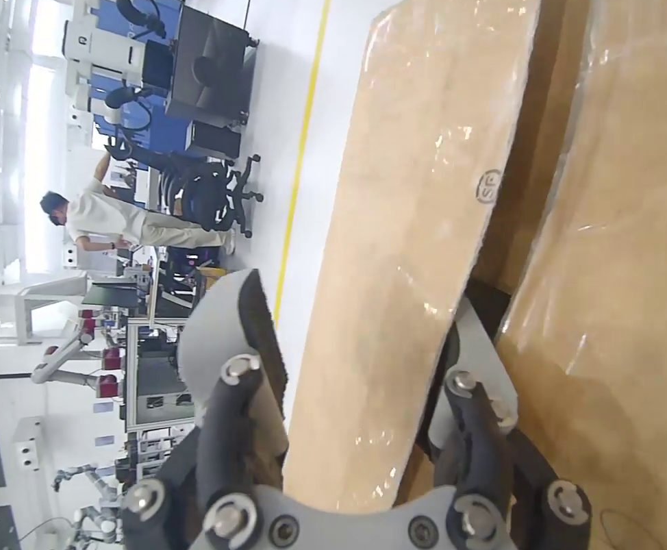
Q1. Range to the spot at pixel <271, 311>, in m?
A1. approximately 2.35 metres

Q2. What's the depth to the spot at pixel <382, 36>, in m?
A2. approximately 0.16 metres

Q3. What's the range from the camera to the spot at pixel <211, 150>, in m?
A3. approximately 3.25 metres

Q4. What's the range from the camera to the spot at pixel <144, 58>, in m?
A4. approximately 2.92 metres

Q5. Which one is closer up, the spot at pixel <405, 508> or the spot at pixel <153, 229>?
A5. the spot at pixel <405, 508>

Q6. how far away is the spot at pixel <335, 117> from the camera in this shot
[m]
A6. approximately 1.80 metres

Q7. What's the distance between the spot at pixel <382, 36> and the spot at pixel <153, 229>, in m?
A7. approximately 3.32 metres

